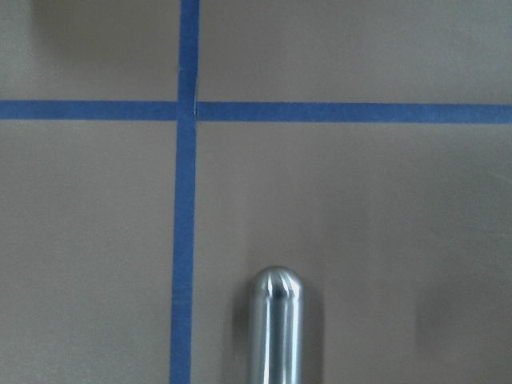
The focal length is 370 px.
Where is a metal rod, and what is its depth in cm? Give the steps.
Position in the image: (278, 290)
Edge pixels: (249, 324), (300, 326)
Size in the image = √((300 - 249)² + (326 - 324)²) = 51 px
Physical size ≈ 2.3 cm
Depth = focal length × physical size / size in the image = 370 × 2.3 / 51 = 16.7 cm
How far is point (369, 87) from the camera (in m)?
0.18
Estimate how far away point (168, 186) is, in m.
0.18
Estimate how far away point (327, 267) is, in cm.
17.7
